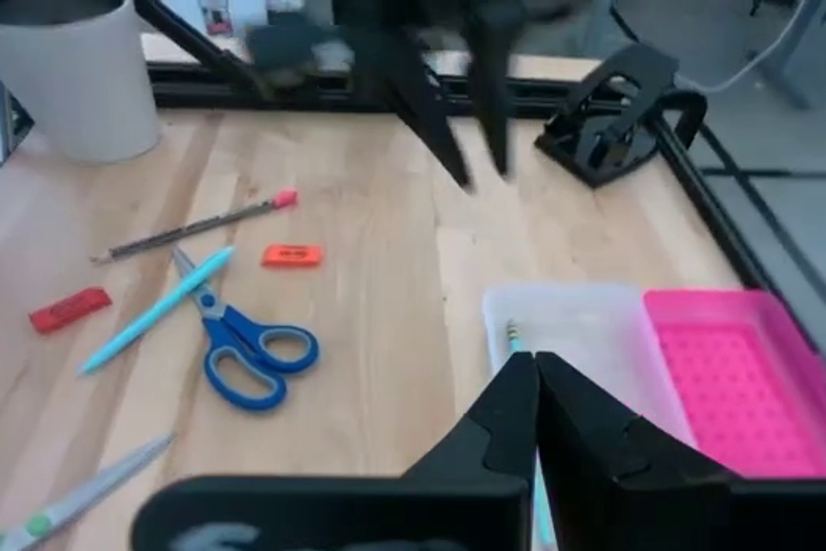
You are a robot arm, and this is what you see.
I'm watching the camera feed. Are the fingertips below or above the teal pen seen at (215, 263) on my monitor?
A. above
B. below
B. below
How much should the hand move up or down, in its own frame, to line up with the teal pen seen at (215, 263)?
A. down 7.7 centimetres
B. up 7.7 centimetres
A. down 7.7 centimetres
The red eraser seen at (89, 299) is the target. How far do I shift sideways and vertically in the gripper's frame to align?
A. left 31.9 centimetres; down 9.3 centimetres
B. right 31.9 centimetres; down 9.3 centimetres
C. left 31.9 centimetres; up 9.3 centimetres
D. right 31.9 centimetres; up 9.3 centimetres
A. left 31.9 centimetres; down 9.3 centimetres
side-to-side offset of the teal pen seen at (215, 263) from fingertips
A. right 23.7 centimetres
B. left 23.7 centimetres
B. left 23.7 centimetres
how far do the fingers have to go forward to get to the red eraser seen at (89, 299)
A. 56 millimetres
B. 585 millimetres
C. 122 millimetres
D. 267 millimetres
D. 267 millimetres
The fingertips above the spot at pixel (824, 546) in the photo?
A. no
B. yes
B. yes
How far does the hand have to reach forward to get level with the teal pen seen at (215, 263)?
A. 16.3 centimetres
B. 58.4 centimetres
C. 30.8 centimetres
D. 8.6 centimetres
C. 30.8 centimetres
